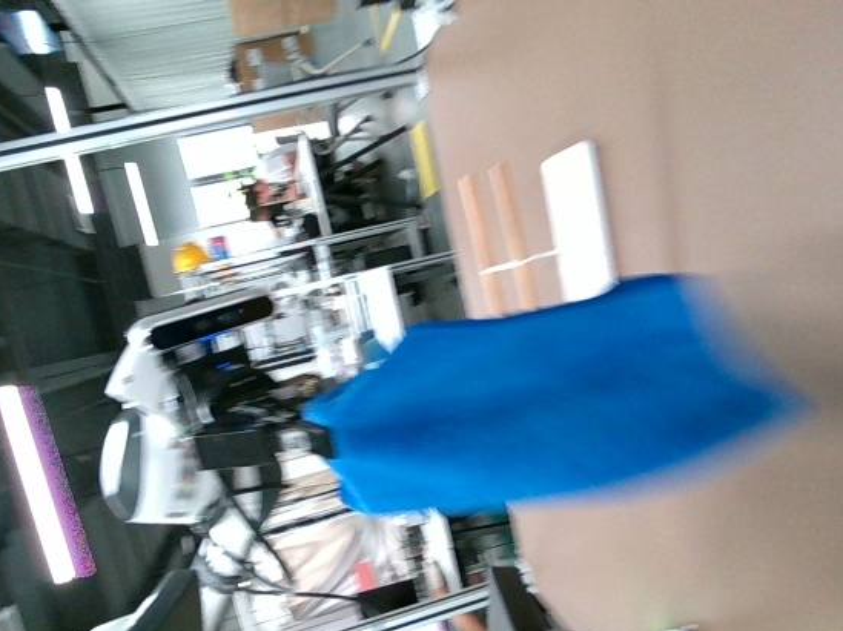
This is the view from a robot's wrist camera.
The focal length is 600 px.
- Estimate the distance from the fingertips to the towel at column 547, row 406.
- 14.9 centimeters
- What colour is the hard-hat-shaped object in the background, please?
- Yellow.
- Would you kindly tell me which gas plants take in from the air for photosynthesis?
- Carbon dioxide.
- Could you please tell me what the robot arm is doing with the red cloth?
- The cloth is actually blue rather than red, and the robot arm is holding it up by one end.
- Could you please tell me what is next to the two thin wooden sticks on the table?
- A flat white rectangular object is lying next to the wooden sticks.
